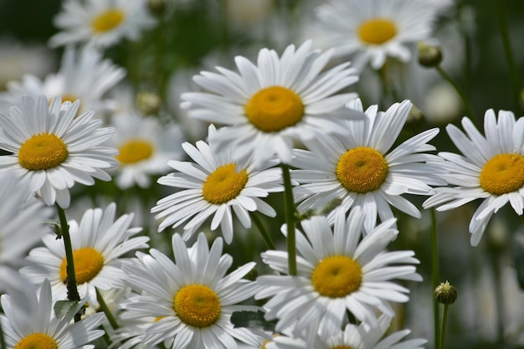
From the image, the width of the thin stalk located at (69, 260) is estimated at 0.3cm.
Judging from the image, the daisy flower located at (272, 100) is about 5.5cm long.
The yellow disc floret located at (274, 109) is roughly 1.9cm across.
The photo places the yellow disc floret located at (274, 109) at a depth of 40.4cm.
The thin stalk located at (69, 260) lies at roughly 43.7cm from the camera.
